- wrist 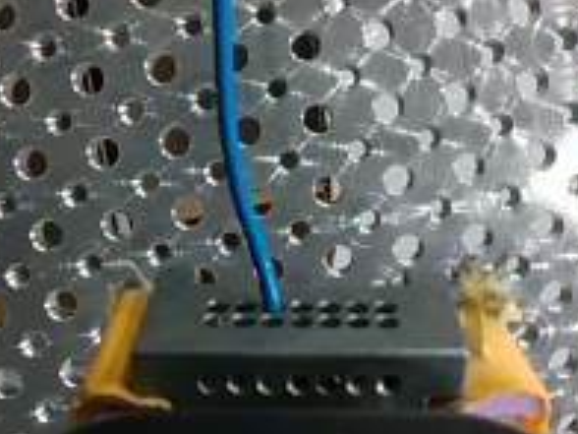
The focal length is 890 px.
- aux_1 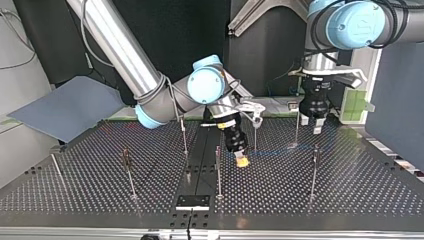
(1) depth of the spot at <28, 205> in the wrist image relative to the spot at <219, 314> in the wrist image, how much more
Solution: Around 13.7 cm deeper.
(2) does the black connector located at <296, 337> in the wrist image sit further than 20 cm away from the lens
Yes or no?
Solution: No
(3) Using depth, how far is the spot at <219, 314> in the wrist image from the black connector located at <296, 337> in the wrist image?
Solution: That's roughly 1.2 cm.
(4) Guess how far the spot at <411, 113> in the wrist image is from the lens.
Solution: 25.2 cm from the camera.
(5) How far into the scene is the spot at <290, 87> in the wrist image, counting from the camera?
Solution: 25.1 cm.
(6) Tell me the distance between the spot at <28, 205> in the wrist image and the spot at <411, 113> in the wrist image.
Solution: Looks like 11.1 cm.
